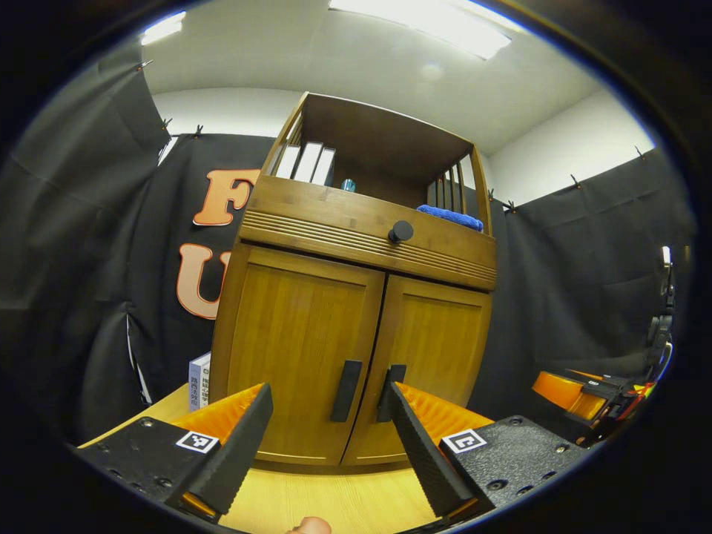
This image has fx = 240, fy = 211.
Verify: pixel (451, 423) has smaller depth from the camera than the white box at (199, 380). Yes or no?
Yes

Find the difference in distance from the camera, pixel (486, 149) versus the brown bamboo double-door shoe cabinet at (348, 297). Spell it out.
One hundred sixty-three centimetres

Is pixel (331, 323) less than 70 centimetres away from where the picture was taken? Yes or no?
Yes

